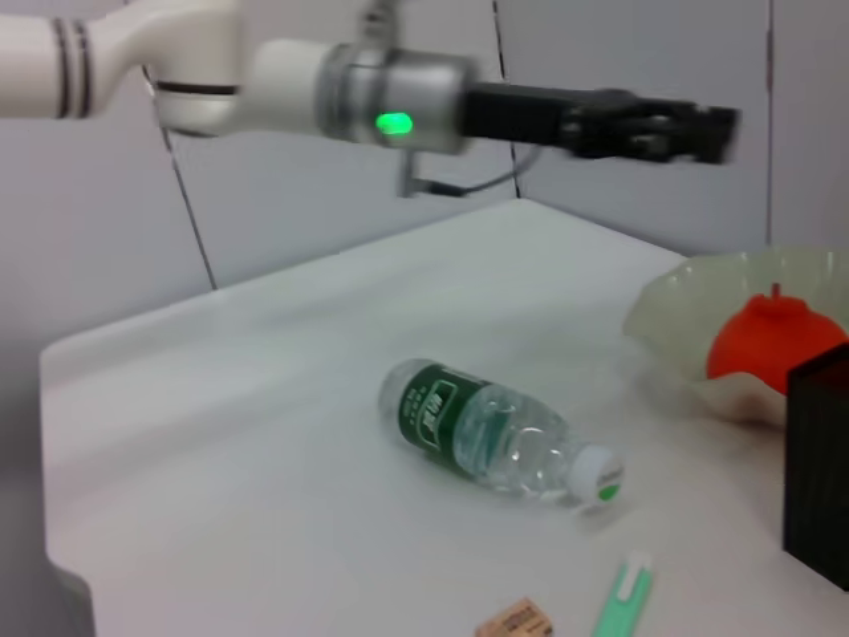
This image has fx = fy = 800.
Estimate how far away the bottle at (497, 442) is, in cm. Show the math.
Actual size ≈ 6.3 cm
Endpoints: (480, 484), (519, 393)
Size in pixels = √((519 − 480)² + (484 − 393)²) = 99 px
Depth = focal length × actual size / size in pixels = 800 × 6.3 / 99 = 50.9 cm
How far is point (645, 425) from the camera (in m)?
0.549
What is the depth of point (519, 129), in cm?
45.4
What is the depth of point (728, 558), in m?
0.428
